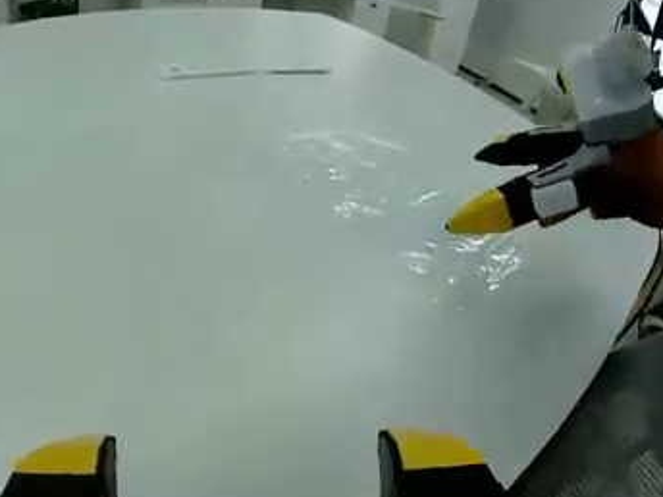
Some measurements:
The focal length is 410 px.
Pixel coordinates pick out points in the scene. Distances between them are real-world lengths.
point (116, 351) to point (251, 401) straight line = 0.080 meters.
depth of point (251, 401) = 0.201 meters.
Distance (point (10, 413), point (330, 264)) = 0.230 meters.
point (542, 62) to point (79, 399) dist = 4.695 meters.
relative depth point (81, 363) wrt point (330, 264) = -0.114 meters.
